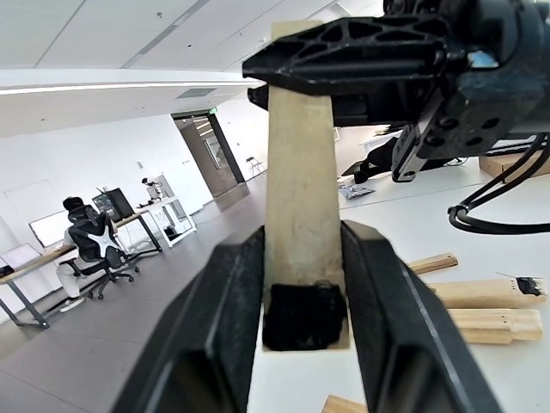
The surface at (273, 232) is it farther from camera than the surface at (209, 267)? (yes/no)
yes
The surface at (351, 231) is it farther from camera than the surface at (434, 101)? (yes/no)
no
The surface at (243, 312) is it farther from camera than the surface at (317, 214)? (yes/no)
no
